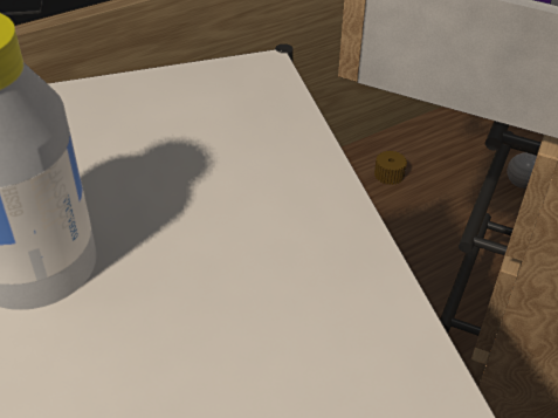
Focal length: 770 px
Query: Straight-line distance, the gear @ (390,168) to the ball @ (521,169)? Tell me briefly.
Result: Looks like 14.4 cm.
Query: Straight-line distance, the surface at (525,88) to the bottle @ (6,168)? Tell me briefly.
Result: Looks like 28.4 cm.
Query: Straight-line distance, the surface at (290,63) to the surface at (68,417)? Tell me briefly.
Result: Looks like 23.0 cm.
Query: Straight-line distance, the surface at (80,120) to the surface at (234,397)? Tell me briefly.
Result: Looks like 17.6 cm.
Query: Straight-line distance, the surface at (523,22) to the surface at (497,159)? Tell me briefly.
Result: Looks like 26.7 cm.
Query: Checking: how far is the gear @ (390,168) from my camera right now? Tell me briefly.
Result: Estimated at 85.7 cm.
